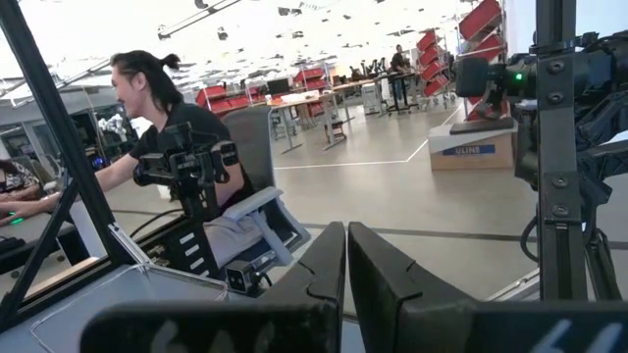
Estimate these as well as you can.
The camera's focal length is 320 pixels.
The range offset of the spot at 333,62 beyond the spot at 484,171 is 1.80 m.
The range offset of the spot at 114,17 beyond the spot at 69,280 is 3.21 m.
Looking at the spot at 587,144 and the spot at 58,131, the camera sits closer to the spot at 587,144.
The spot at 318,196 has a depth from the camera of 3.44 m.
